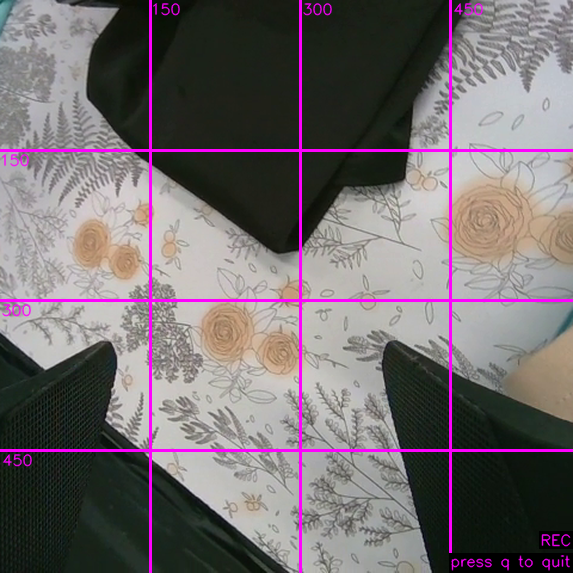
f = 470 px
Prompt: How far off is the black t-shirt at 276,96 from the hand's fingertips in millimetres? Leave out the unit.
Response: 218

